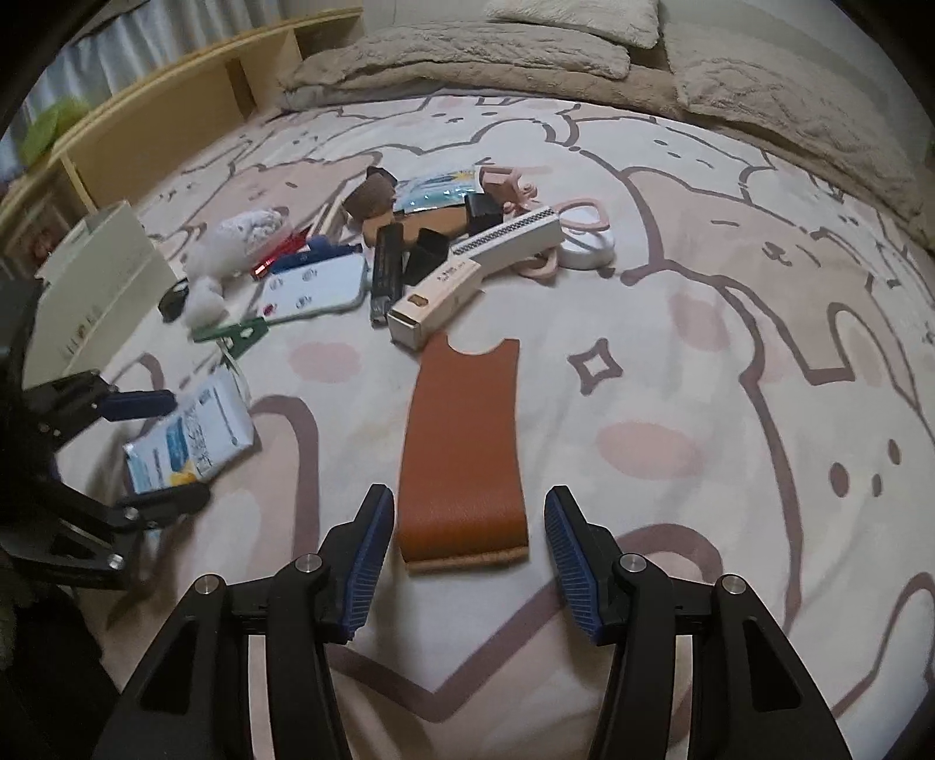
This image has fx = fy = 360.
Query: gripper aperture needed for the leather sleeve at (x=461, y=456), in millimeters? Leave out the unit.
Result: 44
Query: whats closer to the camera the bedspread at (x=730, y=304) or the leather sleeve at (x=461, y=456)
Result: leather sleeve
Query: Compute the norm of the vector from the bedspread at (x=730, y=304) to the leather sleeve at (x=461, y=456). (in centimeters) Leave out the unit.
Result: 20.0
